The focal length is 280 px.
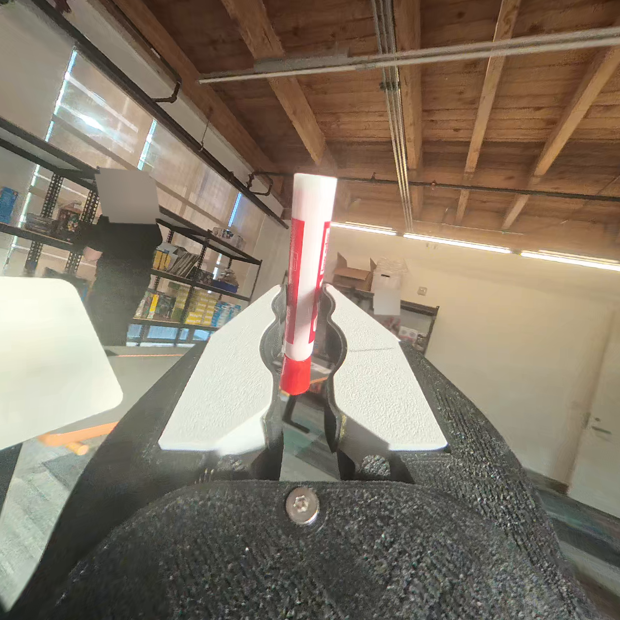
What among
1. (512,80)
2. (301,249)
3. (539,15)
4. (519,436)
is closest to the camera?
(301,249)

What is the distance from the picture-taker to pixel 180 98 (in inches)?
125.64

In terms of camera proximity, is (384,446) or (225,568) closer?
(225,568)

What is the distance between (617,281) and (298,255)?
5.266 m

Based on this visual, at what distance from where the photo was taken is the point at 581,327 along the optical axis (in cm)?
370.0

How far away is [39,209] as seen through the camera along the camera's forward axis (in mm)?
2377

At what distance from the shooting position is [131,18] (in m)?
2.490

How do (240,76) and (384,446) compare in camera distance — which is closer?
(384,446)

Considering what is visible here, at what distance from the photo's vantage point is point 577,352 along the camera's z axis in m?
3.675

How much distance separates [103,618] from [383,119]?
12.539ft

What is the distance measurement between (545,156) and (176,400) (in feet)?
11.917

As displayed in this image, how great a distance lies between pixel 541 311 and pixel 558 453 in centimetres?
181.9

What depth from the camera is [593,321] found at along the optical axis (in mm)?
3664

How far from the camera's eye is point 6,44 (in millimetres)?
1987

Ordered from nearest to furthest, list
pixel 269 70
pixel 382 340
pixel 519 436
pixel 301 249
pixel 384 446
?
pixel 384 446
pixel 382 340
pixel 301 249
pixel 269 70
pixel 519 436

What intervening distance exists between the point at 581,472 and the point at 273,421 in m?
5.035

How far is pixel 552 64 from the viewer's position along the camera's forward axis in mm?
2107

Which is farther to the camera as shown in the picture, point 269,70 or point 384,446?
point 269,70

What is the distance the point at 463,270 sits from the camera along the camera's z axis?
4.322 metres

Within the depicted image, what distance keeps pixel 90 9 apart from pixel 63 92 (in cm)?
72.5

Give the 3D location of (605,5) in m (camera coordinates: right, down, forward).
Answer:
(1.765, -1.825, 1.720)

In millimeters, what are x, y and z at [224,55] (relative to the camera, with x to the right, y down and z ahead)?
(-884, -2618, 2861)

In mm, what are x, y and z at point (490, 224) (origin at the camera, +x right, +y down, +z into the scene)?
(2694, -1282, 4233)
